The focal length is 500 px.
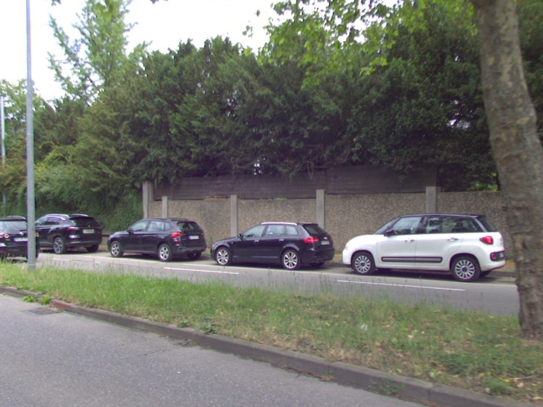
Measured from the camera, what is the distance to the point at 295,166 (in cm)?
1869

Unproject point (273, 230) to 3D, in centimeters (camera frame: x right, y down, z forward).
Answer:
(7, 82, 1577)

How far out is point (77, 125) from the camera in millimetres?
27214

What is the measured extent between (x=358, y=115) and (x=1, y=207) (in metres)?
22.9

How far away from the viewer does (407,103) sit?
1567 cm

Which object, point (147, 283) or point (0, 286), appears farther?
point (0, 286)

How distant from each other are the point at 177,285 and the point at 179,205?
13630 mm

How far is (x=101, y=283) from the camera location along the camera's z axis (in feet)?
31.0

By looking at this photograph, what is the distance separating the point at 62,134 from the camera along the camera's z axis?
27661mm

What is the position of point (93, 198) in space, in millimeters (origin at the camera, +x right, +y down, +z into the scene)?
(-8896, -233, 24780)

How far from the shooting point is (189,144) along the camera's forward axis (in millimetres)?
20936

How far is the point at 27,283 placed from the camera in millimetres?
9744

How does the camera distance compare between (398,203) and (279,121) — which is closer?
(398,203)

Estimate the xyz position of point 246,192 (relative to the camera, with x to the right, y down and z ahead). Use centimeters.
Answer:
(-106, -45, 2082)

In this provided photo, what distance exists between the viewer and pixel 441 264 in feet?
40.8

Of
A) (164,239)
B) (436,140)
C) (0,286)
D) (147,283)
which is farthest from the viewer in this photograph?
(164,239)

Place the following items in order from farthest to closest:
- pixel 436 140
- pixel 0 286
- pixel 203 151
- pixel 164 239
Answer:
1. pixel 203 151
2. pixel 164 239
3. pixel 436 140
4. pixel 0 286

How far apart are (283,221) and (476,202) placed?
19.4 feet

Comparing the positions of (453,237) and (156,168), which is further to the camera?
(156,168)

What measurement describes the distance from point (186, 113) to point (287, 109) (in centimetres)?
535

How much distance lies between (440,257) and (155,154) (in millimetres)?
14044

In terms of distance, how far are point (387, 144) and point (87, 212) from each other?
16.1m

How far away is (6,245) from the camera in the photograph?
51.6ft
